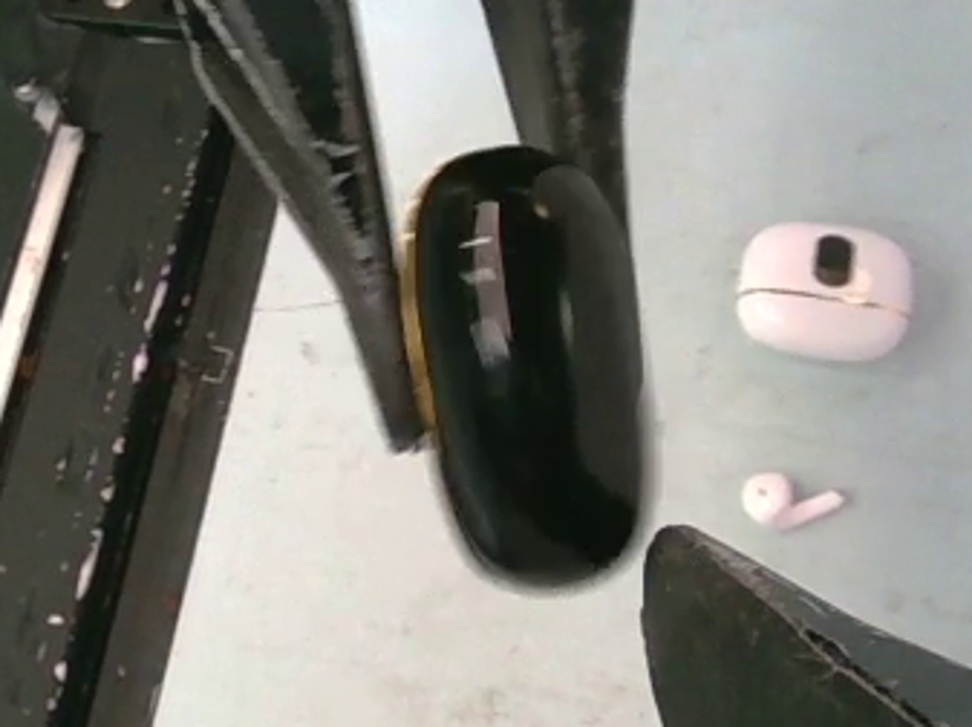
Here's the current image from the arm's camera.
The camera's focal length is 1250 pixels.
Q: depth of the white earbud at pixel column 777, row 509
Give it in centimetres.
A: Close to 39.5 cm.
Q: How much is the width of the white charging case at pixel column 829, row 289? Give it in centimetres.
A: 5.4 cm wide.
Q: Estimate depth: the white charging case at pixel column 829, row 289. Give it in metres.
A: It's 0.399 m away.
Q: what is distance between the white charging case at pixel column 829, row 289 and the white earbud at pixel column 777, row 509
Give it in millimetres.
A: Roughly 73 mm.
